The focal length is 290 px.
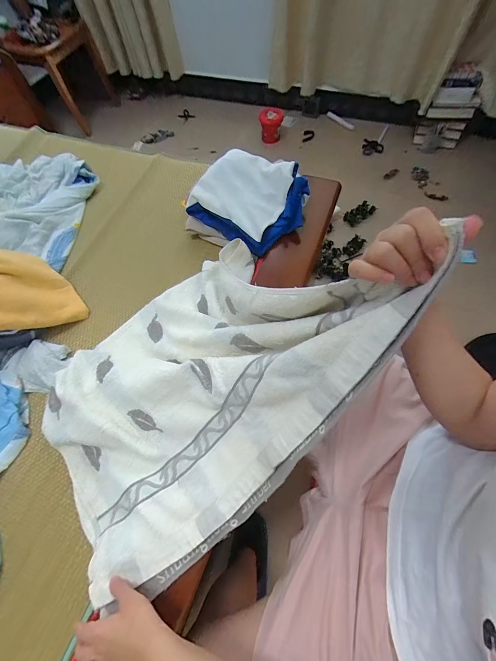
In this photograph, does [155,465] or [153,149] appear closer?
[155,465]

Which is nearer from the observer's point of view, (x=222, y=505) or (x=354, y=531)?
(x=354, y=531)

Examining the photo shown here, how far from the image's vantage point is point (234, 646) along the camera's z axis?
0.388 meters

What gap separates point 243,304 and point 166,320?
0.817 ft

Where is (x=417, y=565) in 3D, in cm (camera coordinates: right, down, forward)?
(19.1, 26.5, 32.5)

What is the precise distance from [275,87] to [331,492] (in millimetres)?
1922

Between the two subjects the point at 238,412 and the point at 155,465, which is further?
the point at 155,465

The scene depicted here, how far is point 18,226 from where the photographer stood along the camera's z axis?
73.0 centimetres

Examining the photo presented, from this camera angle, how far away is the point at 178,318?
0.618 meters

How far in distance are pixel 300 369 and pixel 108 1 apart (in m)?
2.097

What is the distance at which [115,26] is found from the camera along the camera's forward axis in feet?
4.826

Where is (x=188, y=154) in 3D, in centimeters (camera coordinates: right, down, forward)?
(-36.7, -108.1, 176.0)

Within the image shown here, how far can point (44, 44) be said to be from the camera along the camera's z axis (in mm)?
1332

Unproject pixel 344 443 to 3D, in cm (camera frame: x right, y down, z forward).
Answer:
(15.5, 18.2, 46.4)

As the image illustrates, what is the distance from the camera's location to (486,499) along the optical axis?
0.254 m

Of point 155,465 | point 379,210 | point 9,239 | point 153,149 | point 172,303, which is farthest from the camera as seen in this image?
point 153,149

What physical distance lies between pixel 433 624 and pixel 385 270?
36.9cm

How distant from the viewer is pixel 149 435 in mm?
508

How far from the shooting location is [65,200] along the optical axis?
811 mm

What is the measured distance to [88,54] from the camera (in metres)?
1.581

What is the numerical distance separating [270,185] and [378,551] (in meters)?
0.711

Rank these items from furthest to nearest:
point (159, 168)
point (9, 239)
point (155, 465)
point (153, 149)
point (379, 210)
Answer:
point (153, 149), point (379, 210), point (159, 168), point (9, 239), point (155, 465)

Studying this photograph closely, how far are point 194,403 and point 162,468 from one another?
4.81 inches
